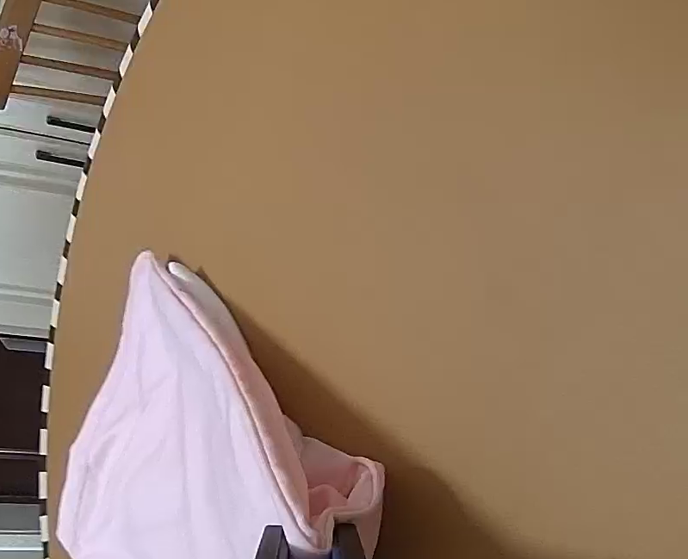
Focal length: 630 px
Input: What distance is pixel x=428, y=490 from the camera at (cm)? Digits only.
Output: 16.6
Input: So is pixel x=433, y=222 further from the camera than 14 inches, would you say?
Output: no
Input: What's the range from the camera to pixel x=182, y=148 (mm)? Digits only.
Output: 368
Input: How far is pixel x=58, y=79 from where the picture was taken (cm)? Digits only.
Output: 99.3
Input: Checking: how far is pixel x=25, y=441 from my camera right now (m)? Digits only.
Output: 1.945
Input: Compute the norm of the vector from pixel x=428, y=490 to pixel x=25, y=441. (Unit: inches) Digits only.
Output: 84.2
